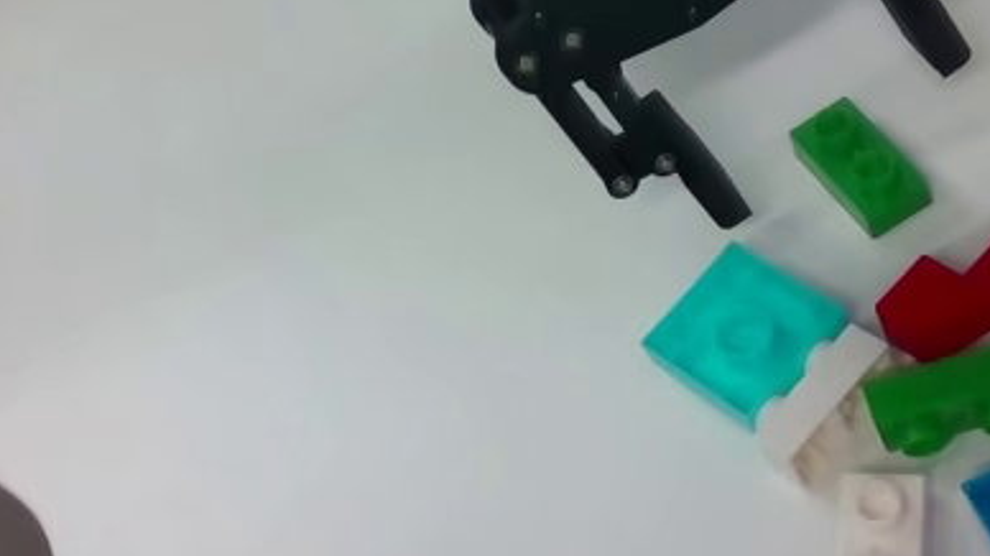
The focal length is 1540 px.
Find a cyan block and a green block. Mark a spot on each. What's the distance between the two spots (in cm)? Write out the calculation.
Cyan block: at (741, 335), depth ≈ 33.4 cm
Green block: at (848, 154), depth ≈ 35.1 cm
Difference across the image ≈ 4.8 cm
Depth difference = 35.1 − 33.4 = 1.7 cm
Straight-line distance = √(difference across the image² + depth difference²) = √(4.8² + 1.7²) = 5.1 cm
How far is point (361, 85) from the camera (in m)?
0.446
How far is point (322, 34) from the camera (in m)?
0.465
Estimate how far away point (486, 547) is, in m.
0.345
